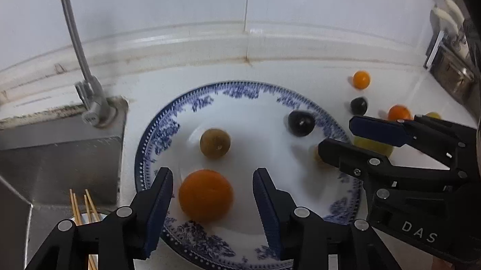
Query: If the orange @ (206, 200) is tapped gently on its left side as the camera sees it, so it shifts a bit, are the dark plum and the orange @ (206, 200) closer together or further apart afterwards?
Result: closer together
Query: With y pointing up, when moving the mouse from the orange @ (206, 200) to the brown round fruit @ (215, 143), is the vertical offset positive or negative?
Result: positive
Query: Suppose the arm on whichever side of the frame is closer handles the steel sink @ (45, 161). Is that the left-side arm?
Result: yes
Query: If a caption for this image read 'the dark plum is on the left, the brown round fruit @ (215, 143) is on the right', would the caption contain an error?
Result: yes
